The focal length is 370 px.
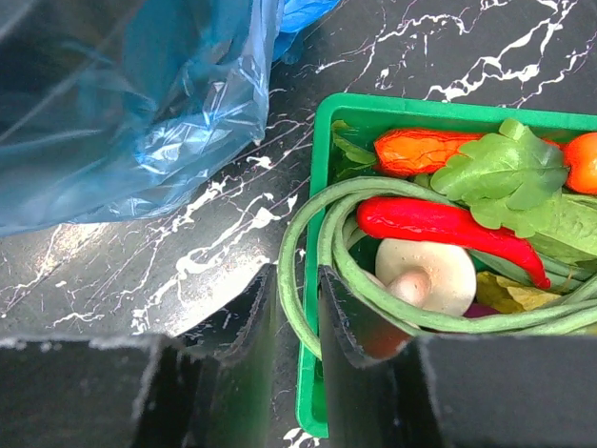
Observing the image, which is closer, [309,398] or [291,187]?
[309,398]

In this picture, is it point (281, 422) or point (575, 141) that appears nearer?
point (575, 141)

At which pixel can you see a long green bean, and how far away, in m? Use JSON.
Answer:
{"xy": [291, 280], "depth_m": 0.241}

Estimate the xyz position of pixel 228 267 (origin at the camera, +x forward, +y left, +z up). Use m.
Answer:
(0.324, 0.060, -0.038)

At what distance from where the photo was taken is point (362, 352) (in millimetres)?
67

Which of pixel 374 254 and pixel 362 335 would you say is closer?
pixel 362 335

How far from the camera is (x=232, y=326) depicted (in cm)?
8.6

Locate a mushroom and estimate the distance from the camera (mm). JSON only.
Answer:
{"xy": [427, 274], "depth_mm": 280}

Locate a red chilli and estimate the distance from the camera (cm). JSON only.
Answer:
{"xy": [432, 227], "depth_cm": 26.1}

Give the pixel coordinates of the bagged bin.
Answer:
[109,99]

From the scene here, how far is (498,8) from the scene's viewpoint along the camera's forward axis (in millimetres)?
329

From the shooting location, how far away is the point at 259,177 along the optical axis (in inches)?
12.73

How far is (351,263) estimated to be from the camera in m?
0.244

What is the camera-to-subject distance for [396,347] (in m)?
0.070

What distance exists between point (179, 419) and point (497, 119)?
0.288 metres

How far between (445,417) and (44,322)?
37.2 centimetres

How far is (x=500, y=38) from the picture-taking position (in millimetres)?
330

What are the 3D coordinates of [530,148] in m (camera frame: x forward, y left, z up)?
(0.269, -0.170, 0.055)

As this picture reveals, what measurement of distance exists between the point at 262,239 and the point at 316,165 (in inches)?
3.66

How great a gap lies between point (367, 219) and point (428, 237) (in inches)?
1.79

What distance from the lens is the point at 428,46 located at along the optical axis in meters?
0.327
